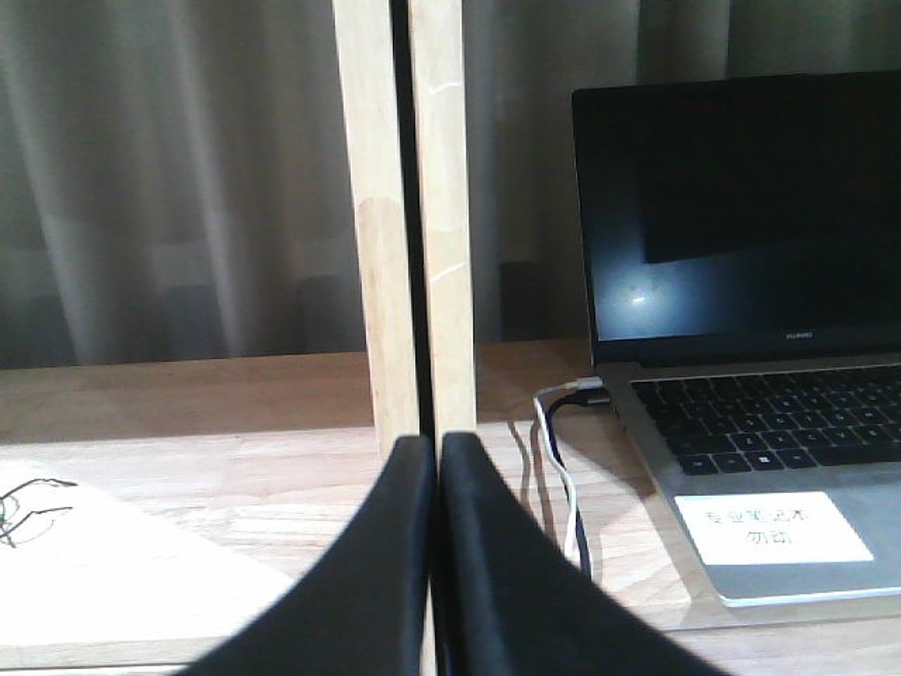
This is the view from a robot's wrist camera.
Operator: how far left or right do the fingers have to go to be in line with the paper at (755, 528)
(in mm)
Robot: About 167 millimetres right.
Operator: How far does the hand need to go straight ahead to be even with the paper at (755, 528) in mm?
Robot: About 184 millimetres along the axis.
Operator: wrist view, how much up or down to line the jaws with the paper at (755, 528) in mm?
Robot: 163 millimetres down in the wrist view.
